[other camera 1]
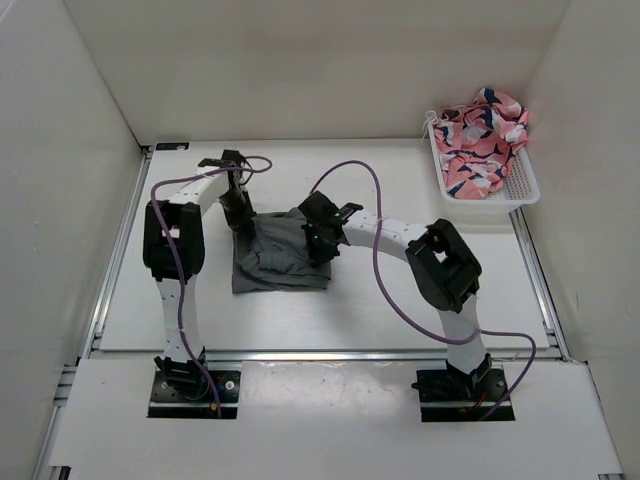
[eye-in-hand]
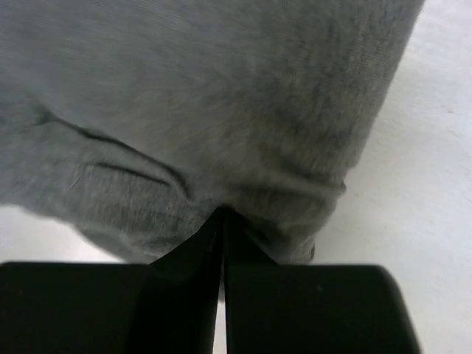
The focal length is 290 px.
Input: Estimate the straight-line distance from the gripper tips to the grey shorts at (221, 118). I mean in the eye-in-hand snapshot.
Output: 4.8cm.
